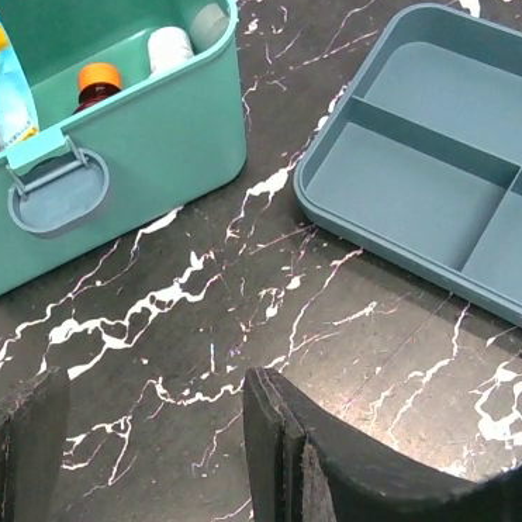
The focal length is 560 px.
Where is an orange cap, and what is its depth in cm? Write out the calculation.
Position in the image: (94, 73)
Edges: (79, 77), (119, 75)
Span in pixels = sqrt((119 - 79)**2 + (77 - 75)**2) = 40 px
True span ~ 2.6 cm
Depth = focal length * true span / span in pixels = 560 * 2.6 / 40 = 36.4 cm
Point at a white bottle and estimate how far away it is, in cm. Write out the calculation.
Position in the image: (170, 48)
Edges: (149, 55), (188, 38)
Span in pixels = sqrt((188 - 149)**2 + (55 - 38)**2) = 43 px
True span ~ 2.7 cm
Depth = focal length * true span / span in pixels = 560 * 2.7 / 43 = 35.2 cm
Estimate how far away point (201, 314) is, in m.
0.338
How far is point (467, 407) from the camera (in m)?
0.297
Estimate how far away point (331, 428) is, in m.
0.098
